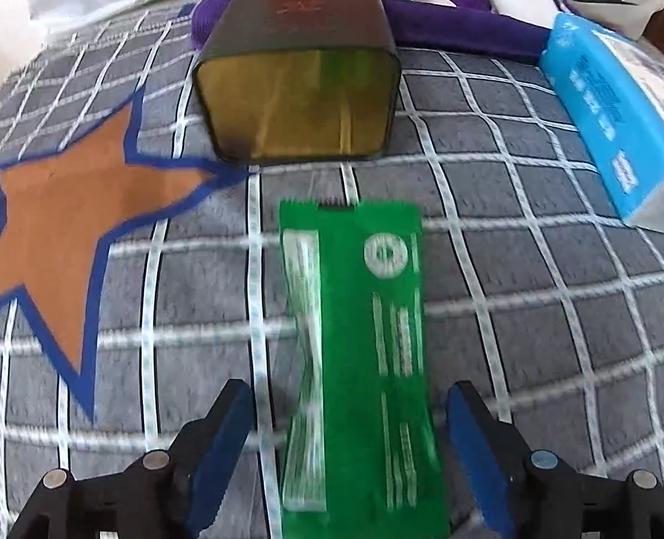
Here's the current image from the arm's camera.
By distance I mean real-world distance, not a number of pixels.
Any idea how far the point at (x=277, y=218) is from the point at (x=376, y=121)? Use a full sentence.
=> The vector from the point at (x=277, y=218) to the point at (x=376, y=121) has a length of 5.9 centimetres.
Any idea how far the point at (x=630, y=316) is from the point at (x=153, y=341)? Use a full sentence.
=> The vector from the point at (x=630, y=316) to the point at (x=153, y=341) has a length of 20.8 centimetres.
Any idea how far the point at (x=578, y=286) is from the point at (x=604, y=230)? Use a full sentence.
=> The vector from the point at (x=578, y=286) to the point at (x=604, y=230) has a length of 4.5 centimetres.
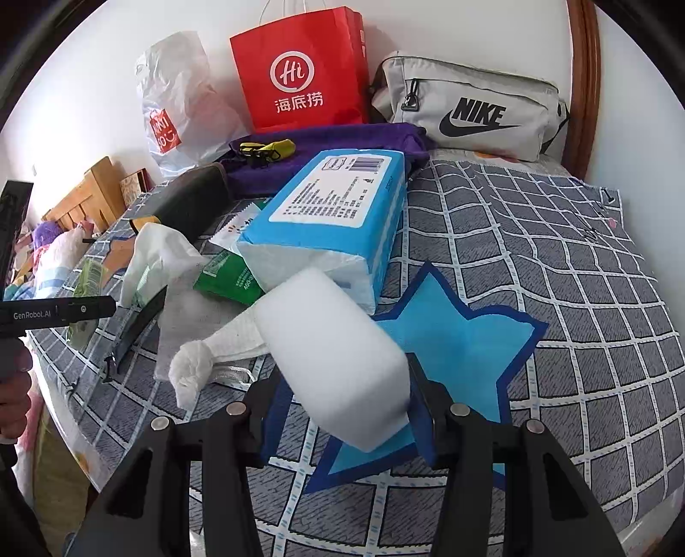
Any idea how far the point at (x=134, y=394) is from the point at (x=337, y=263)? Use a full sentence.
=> The vector from the point at (x=134, y=394) to the point at (x=337, y=263) has a length of 19.0 centimetres.
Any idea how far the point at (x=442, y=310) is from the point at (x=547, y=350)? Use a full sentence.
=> The vector from the point at (x=442, y=310) to the point at (x=547, y=350) has a length of 8.0 centimetres.
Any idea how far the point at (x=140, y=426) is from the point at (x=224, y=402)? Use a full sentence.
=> The vector from the point at (x=140, y=426) to the point at (x=224, y=402) has a length of 8.0 centimetres.
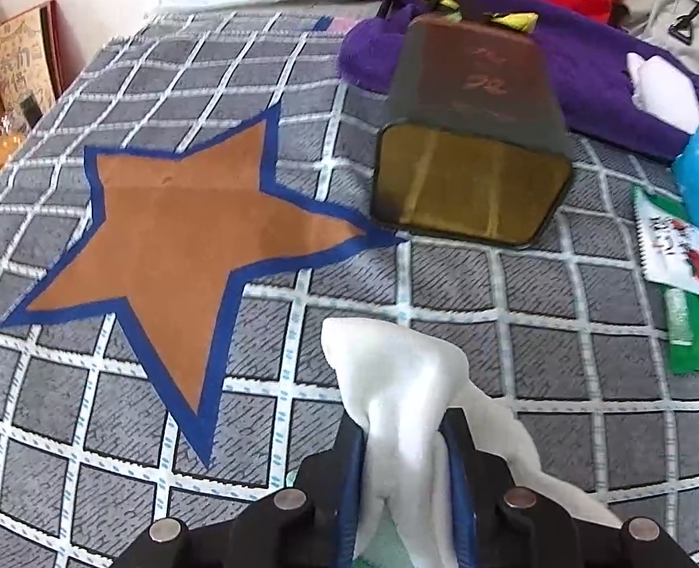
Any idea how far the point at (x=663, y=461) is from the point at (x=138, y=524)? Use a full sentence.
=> The vector from the point at (x=663, y=461) to the point at (x=138, y=524) has a length of 22.0 centimetres.
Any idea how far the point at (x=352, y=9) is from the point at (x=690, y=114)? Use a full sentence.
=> The vector from the point at (x=352, y=9) to the point at (x=690, y=114) has a length of 31.3 centimetres.
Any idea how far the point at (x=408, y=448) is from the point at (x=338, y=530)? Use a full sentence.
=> The vector from the point at (x=408, y=448) to the point at (x=338, y=530) has a length of 3.5 centimetres.
